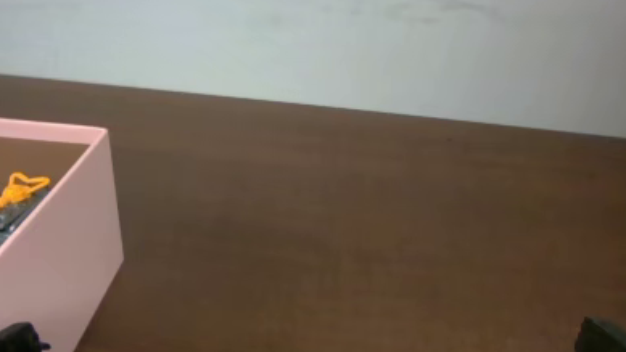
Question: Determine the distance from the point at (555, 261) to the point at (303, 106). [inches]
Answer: Straight line: 12.7 inches.

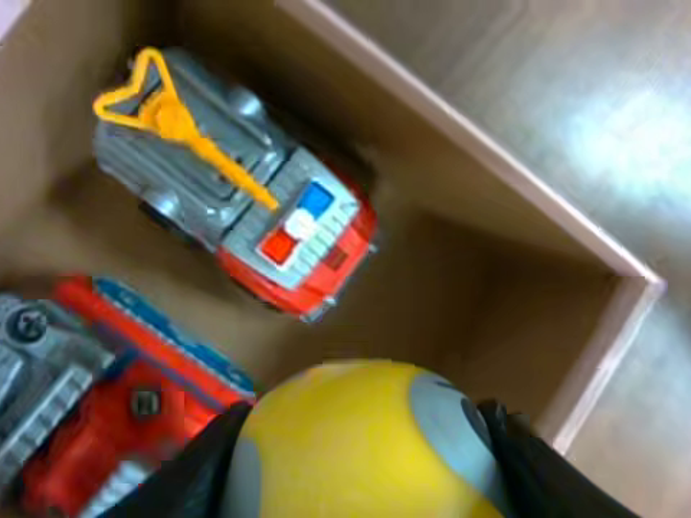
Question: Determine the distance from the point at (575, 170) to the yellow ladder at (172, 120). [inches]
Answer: Straight line: 8.2 inches.

